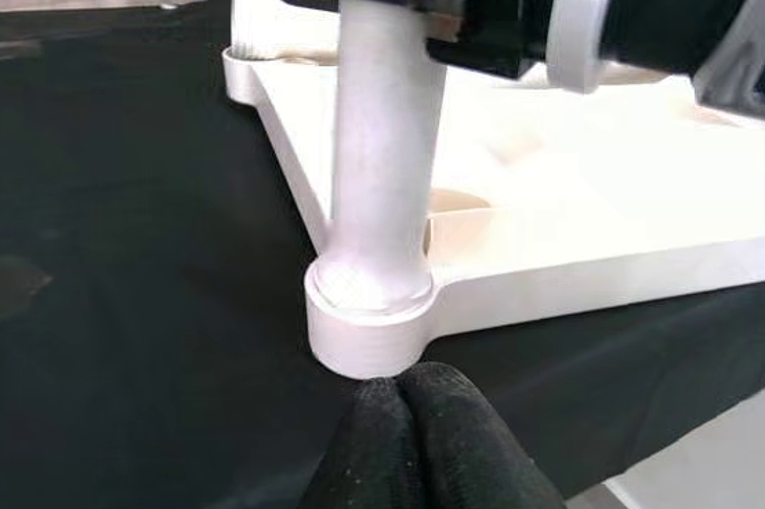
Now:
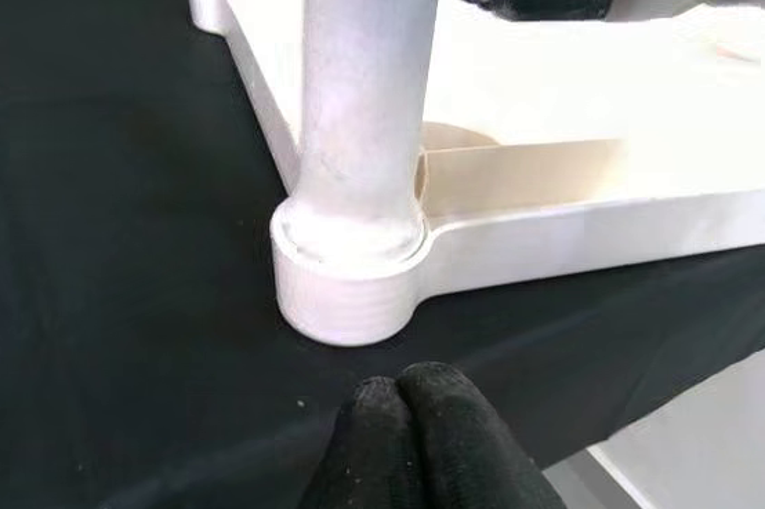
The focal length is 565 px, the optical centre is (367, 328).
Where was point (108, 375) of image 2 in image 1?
[176, 414]
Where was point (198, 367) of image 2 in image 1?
[250, 406]
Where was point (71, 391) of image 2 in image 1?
[147, 426]
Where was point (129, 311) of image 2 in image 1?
[191, 359]
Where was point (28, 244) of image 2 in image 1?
[106, 304]
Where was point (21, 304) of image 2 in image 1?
[103, 354]
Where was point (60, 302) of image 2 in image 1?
[134, 353]
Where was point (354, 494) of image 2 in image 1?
on the gripper
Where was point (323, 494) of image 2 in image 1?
on the gripper
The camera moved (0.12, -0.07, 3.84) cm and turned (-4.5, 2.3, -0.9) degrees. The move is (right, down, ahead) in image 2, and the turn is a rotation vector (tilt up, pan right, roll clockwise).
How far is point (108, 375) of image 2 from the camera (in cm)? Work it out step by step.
Match in image 1: (176, 414)
Lens distortion: small
Corrected for the turn = (176, 414) rotated by (4.5, -2.3, 0.9) degrees = (151, 367)
Parallax in x = 151 - 108 = 43 px
Pixels from centre = 151 - 367 = -216 px
Depth = (focal length · move right - pixels from centre · move ahead) / parallax = (565 · 0.12 - (-216) · 3.84) / 43 = (67.8 - (-829.44)) / 43 = 897.24 / 43 = 20.9 cm
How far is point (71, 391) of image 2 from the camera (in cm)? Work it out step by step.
Match in image 1: (147, 426)
Lens distortion: small
Corrected for the turn = (147, 426) rotated by (4.5, -2.3, 0.9) degrees = (122, 378)
Parallax in x = 122 - 71 = 51 px
Pixels from centre = 122 - 367 = -245 px
Depth = (focal length · move right - pixels from centre · move ahead) / parallax = (565 · 0.12 - (-245) · 3.84) / 51 = (67.8 - (-940.8)) / 51 = 1008.6 / 51 = 19.8 cm
